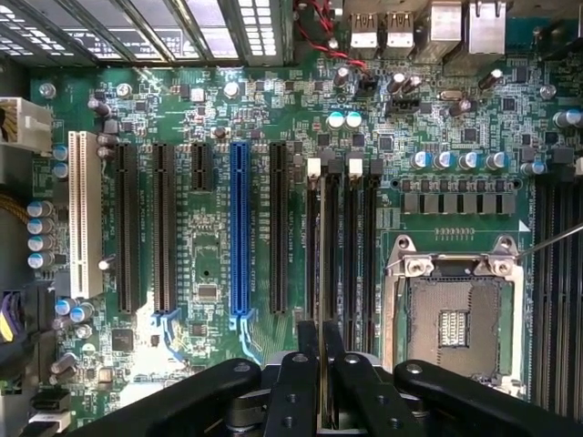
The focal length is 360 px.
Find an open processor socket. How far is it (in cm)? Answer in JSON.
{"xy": [453, 324], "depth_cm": 19.6}
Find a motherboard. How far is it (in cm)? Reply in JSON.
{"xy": [210, 274], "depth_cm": 19.7}
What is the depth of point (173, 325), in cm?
19.8
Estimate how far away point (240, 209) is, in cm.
18.9
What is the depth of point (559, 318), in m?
0.19
